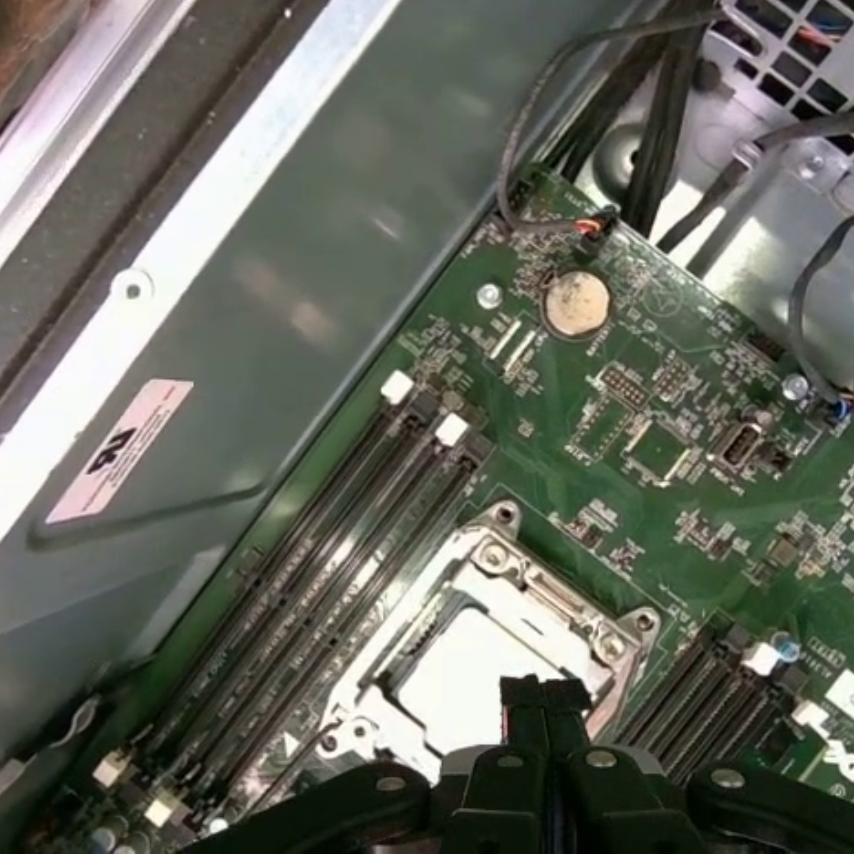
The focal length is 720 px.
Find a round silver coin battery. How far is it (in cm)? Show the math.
Location: (577, 302)
Endpoints: (577, 270), (577, 336)
Span in pixels = 336 - 270 = 66 px
Physical span: about 2.0 cm
Distance = focal length * physical span / span in pixels = 720 * 2.0 / 66 = 21.8 cm
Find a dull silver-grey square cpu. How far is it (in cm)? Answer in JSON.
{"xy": [460, 683], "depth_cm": 22.4}
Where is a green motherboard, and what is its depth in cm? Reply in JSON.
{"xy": [685, 526], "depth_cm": 23.0}
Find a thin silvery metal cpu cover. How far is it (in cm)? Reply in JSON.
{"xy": [539, 590], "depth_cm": 22.5}
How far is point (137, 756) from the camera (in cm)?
22.7
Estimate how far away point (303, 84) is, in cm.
8.3
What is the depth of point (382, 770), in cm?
10.4
